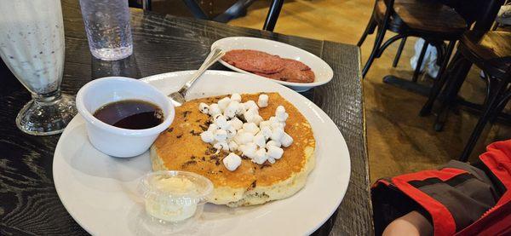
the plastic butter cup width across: 60 mm.
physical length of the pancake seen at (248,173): 160 mm.
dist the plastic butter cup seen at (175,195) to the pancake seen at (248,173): 80 mm.
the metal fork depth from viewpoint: 596 mm.
